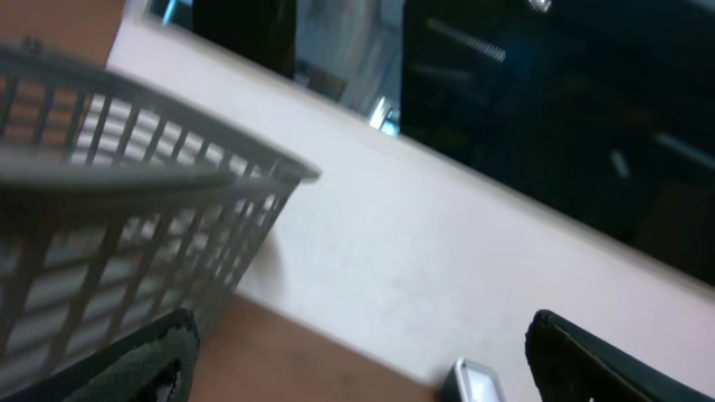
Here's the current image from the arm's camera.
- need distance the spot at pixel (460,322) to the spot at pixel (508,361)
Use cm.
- 11 cm.
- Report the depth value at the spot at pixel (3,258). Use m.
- 0.13 m.
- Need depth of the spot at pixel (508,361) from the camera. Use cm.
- 65 cm.
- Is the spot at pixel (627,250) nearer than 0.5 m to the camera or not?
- No.
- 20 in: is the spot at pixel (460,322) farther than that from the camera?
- Yes.
